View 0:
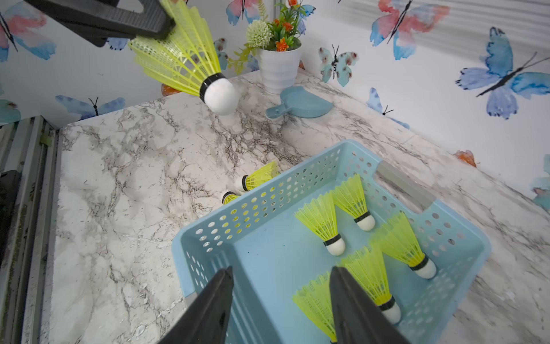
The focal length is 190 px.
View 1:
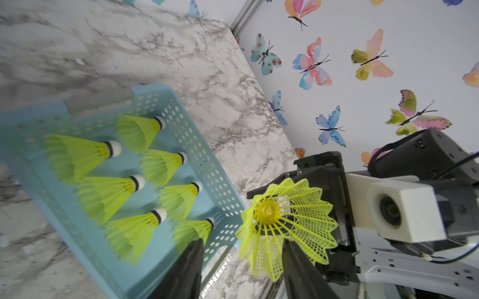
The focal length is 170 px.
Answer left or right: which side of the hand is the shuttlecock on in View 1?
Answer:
left
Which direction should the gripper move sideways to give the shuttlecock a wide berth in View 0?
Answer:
right
